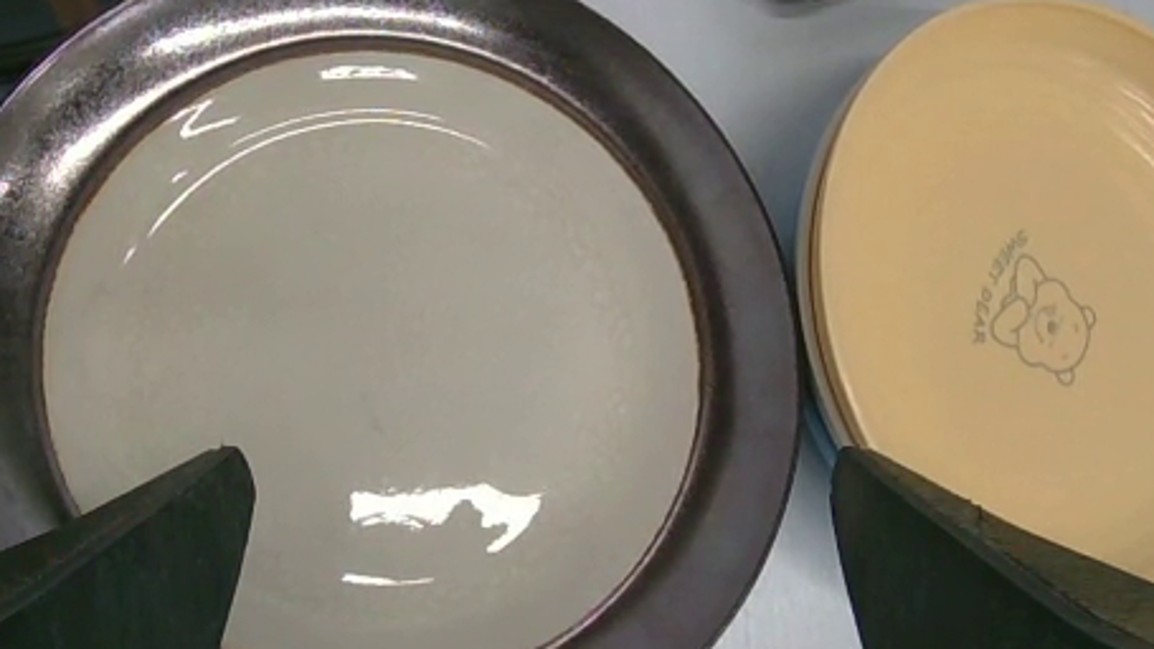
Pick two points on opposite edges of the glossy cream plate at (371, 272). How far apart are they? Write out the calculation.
Real span ≈ 17.0 cm
Edges: (148, 136), (613, 592)
Span in pixels = √((613 - 148)² + (592 - 136)²) = 651 px
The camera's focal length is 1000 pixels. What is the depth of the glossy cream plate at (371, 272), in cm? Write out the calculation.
Depth = focal length × real span / span in pixels = 1000 × 17.0 / 651 = 26.1 cm
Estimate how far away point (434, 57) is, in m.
0.278
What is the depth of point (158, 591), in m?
0.116
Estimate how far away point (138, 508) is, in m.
0.115
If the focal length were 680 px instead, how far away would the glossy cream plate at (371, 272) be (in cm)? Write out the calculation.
Depth = focal length × real span / span in pixels = 680 × 17.0 / 651 = 17.8 cm
